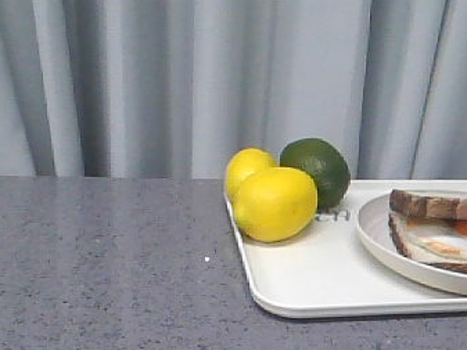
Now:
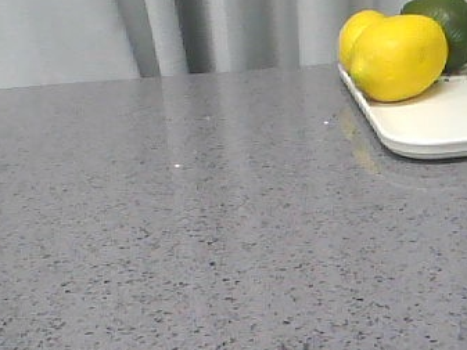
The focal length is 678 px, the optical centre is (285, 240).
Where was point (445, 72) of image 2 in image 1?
[317, 212]
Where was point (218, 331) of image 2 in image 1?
out of view
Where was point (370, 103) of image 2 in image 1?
[249, 242]
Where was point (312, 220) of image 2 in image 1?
out of view
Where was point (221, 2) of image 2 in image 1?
[121, 113]
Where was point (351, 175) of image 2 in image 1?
[222, 329]
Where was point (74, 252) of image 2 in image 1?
out of view
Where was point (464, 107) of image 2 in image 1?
[328, 255]
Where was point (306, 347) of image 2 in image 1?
out of view
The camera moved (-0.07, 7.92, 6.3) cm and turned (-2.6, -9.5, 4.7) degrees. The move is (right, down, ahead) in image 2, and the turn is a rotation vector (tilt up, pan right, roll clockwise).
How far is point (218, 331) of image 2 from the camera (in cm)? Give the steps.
Same point in image 1: out of view, so can't triangulate
Depth ≈ 26.7 cm
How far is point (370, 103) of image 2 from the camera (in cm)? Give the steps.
Same point in image 1: (249, 242)
Lens distortion: small
With the camera's turn undone = (249, 242) rotated by (2.6, 9.5, -4.7) degrees = (361, 209)
Parallax in y = 209 - 103 = 106 px
Pixels from centre = 209 - 240 = -31 px
Depth = (focal length * move down - pixels from centre * move ahead) / parallax = (678 * 7.92 - (-31) * 6.3) / 106 = (5369.76 - (-195.3)) / 106 = 5565.06 / 106 = 52.5 cm
